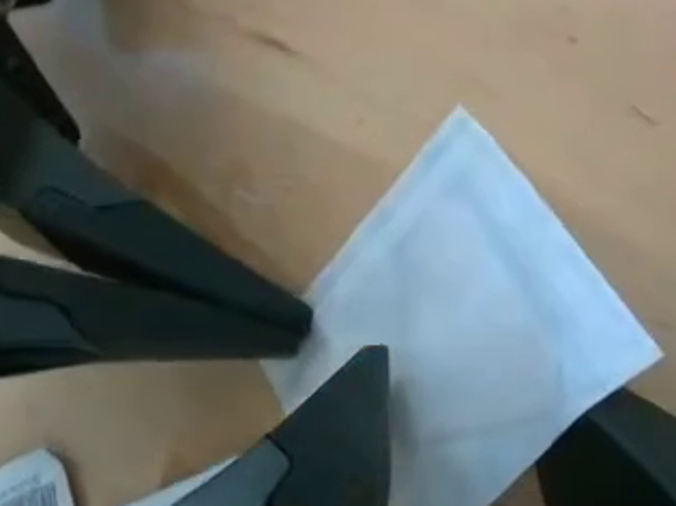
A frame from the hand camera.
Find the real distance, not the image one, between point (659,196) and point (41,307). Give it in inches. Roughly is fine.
Around 4 in, point to point.
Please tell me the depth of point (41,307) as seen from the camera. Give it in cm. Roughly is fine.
Roughly 12 cm from the viewpoint.
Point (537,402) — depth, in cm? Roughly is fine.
Estimated at 9 cm.
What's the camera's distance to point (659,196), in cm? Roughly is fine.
The camera is 10 cm from point (659,196).
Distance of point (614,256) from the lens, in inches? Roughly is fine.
Its depth is about 4 in.
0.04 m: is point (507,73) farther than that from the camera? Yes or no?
Yes
